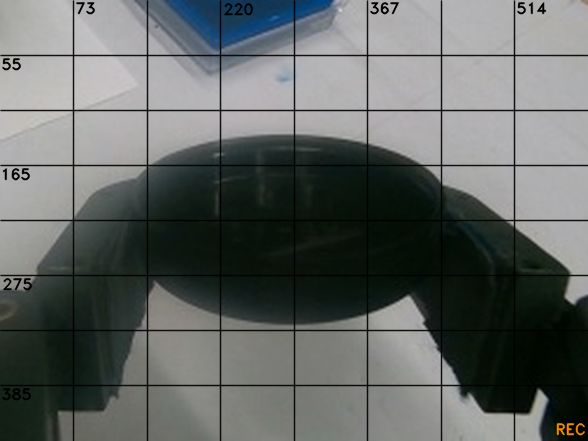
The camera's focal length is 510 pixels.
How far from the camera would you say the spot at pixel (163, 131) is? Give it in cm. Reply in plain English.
Maybe 20.1 cm.
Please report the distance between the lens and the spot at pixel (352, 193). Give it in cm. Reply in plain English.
Somewhere near 9.2 cm.
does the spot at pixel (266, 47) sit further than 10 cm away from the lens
Yep
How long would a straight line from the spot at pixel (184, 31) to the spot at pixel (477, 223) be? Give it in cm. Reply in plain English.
About 18.0 cm apart.
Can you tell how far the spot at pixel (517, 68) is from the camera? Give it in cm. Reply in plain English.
It's about 30.9 cm away.
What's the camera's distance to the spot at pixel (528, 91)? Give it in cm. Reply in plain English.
Close to 29.8 cm.
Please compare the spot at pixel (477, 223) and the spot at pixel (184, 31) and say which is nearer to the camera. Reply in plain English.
The spot at pixel (477, 223), I think.
